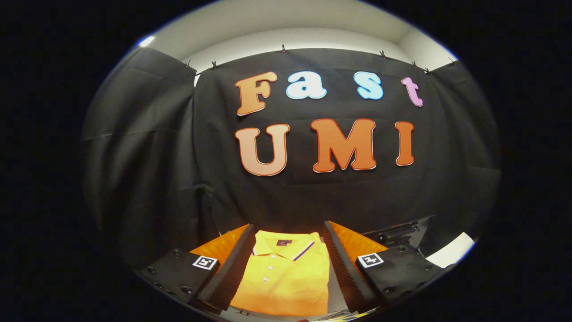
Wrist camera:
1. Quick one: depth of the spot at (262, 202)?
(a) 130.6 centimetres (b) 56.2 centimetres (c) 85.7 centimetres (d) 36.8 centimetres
c
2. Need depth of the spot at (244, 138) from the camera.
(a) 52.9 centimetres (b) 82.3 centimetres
b
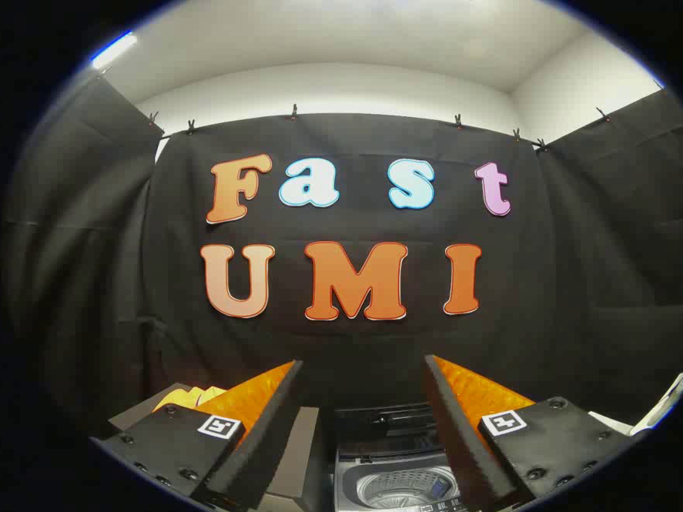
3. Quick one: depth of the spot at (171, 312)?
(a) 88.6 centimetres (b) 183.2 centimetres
a
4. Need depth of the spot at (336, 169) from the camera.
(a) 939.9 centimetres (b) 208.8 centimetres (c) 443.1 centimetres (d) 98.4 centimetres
d
